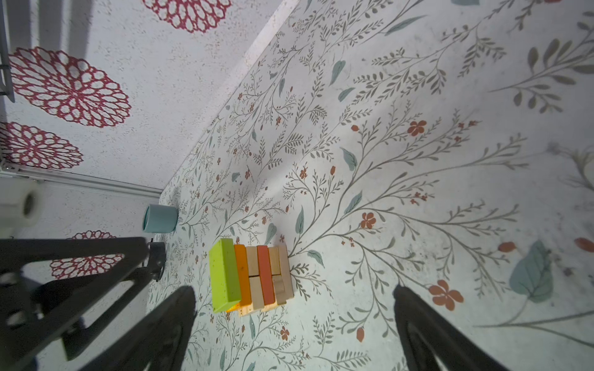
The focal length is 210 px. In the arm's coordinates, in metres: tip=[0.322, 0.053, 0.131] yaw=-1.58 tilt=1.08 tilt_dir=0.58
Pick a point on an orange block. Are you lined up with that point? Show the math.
Orange block: pixel (263, 249)
Going straight down, the gripper lands at: (397, 281)
Error right in the picture ≈ -0.134 m
Error up in the picture ≈ 0.030 m
Picture right, in the arm's axes = (cos(yaw), sin(yaw)) = (cos(-1.58), sin(-1.58)) = (-0.009, -1.000)
Picture up, in the arm's axes = (-sin(yaw), cos(yaw)) = (1.000, -0.009)
Move = error right × picture right + error up × picture up = -0.134 × (-0.009, -1.000) + 0.030 × (1.000, -0.009) = (0.031, 0.134) m
Goal = tip + move = (0.322, 0.053) + (0.031, 0.134) = (0.353, 0.187) m
Length of the move = √(0.031² + 0.134²) = 0.138 m
Lined up (within 0.02 m)? 0.138 ≥ 0.02, so no
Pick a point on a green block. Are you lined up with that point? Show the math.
Green block: pixel (221, 255)
Going straight down, the gripper lands at: (397, 281)
Error right in the picture ≈ -0.136 m
Error up in the picture ≈ 0.022 m
Picture right, in the arm's axes = (cos(yaw), sin(yaw)) = (cos(-1.58), sin(-1.58)) = (-0.009, -1.000)
Picture up, in the arm's axes = (-sin(yaw), cos(yaw)) = (1.000, -0.009)
Move = error right × picture right + error up × picture up = -0.136 × (-0.009, -1.000) + 0.022 × (1.000, -0.009) = (0.023, 0.136) m
Goal = tip + move = (0.322, 0.053) + (0.023, 0.136) = (0.345, 0.189) m
Length of the move = √(0.023² + 0.136²) = 0.138 m
Lined up (within 0.02 m)? 0.138 ≥ 0.02, so no
